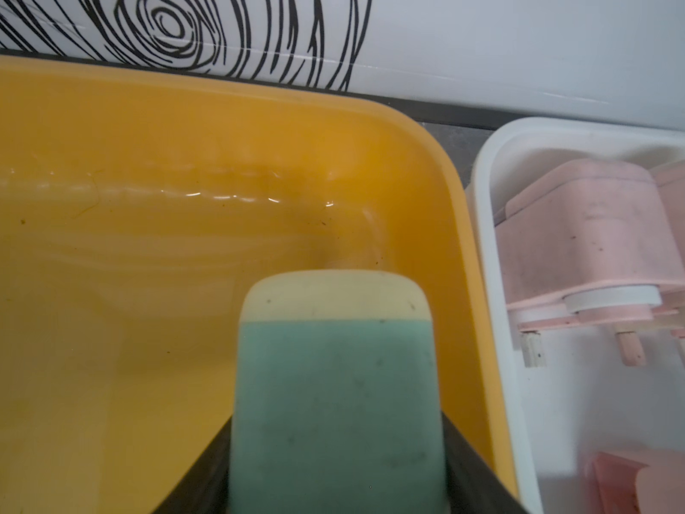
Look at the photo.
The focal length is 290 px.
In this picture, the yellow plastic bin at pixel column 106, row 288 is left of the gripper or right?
Relative to the end effector, the yellow plastic bin at pixel column 106, row 288 falls on the left.

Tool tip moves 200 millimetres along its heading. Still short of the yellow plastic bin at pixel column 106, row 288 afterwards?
Nope.

